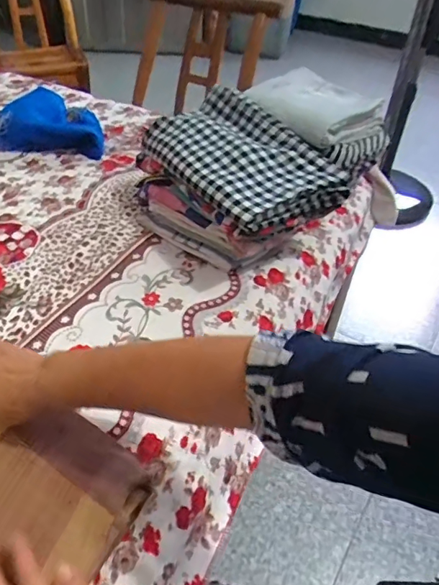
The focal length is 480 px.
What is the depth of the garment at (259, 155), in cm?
66.5
